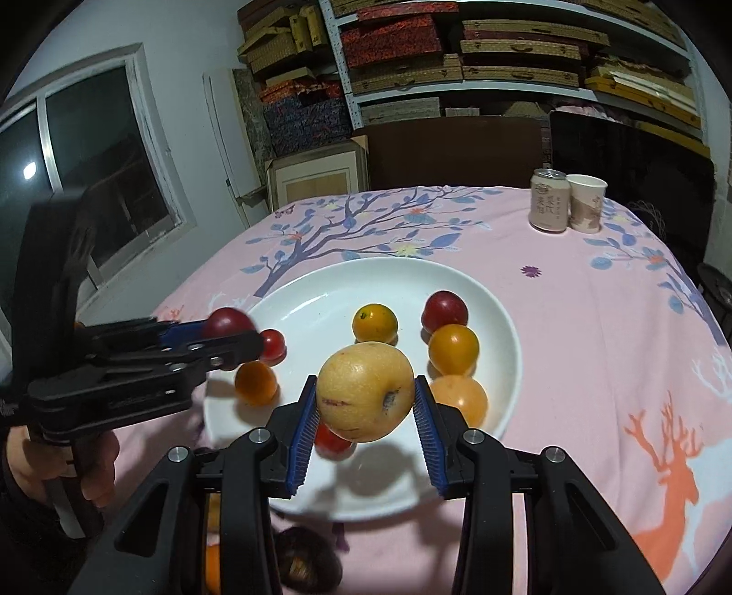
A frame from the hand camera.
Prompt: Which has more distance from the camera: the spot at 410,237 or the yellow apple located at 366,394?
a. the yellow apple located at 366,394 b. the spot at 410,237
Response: b.

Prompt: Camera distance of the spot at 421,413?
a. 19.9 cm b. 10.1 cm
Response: b.

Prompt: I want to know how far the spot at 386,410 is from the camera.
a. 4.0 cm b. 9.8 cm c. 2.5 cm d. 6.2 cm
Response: b.

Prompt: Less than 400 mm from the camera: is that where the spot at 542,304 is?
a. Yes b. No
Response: a.

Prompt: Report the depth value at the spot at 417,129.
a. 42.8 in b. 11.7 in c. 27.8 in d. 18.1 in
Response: a.

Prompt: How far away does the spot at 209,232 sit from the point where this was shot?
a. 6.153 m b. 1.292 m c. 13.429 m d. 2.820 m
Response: b.

